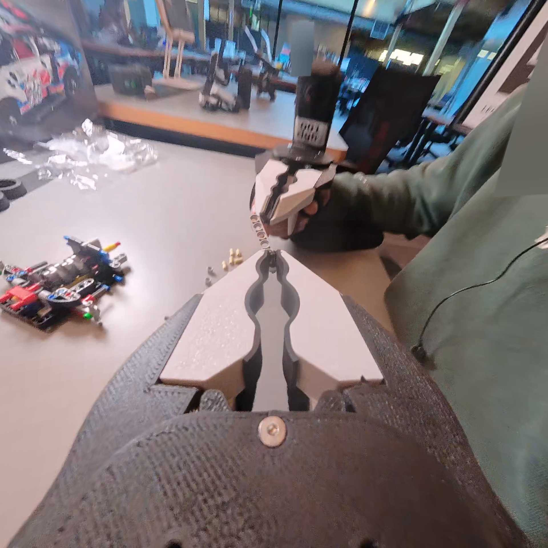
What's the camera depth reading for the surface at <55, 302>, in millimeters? 204 mm
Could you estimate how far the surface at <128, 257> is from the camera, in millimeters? 292 mm
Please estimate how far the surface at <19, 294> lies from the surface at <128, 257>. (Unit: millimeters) 107 mm
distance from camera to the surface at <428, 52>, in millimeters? 4650 mm
